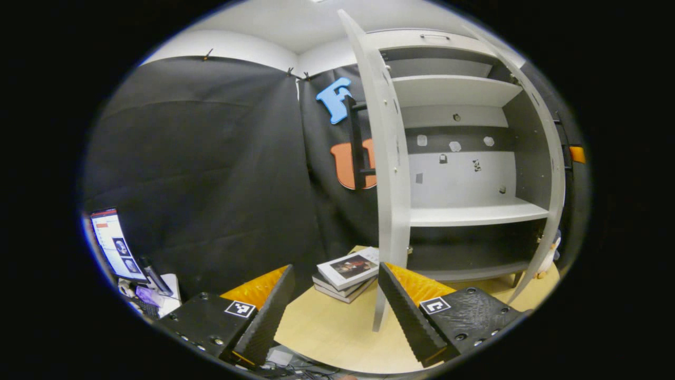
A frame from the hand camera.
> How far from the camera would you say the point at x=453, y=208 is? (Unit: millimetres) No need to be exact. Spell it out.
Four hundred thirty-two millimetres.
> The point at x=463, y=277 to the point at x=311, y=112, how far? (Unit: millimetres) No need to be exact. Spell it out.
One thousand two hundred sixty-eight millimetres.
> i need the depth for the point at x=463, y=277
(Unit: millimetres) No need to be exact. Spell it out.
Three hundred four millimetres.
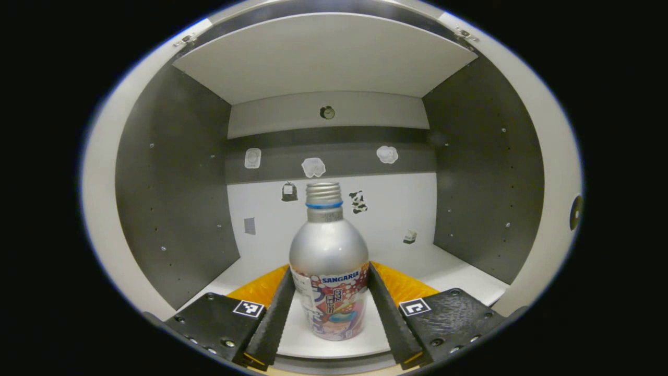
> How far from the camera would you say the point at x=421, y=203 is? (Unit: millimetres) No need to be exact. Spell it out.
Three hundred thirty-six millimetres.
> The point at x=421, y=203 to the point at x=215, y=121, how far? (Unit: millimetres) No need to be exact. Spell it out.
Four hundred ninety-four millimetres.
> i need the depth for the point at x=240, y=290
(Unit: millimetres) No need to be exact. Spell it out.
Eighty-four millimetres.
